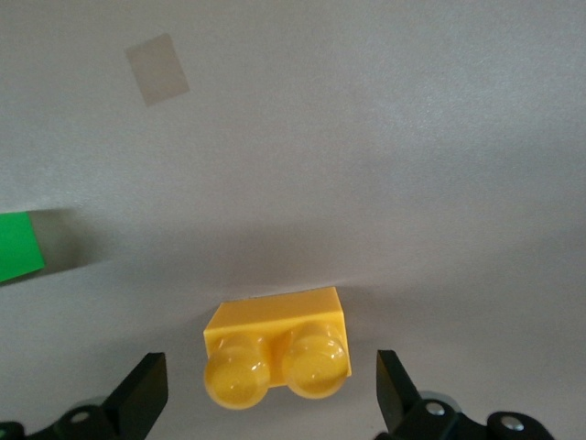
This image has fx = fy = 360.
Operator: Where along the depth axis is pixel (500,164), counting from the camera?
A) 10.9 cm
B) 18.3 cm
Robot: B) 18.3 cm
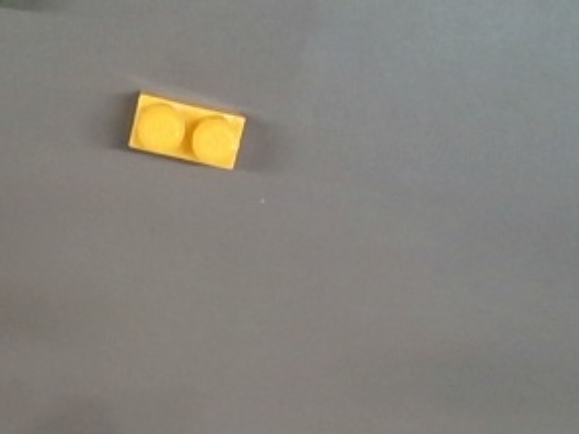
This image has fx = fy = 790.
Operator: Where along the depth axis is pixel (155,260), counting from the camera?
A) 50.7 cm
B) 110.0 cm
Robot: A) 50.7 cm
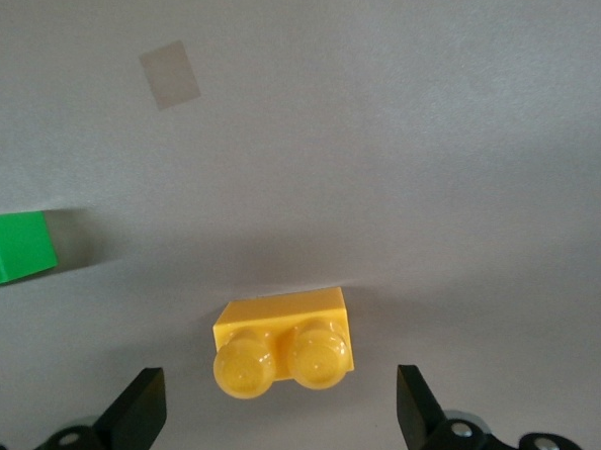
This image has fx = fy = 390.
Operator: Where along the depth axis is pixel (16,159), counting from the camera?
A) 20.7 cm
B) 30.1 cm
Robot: A) 20.7 cm
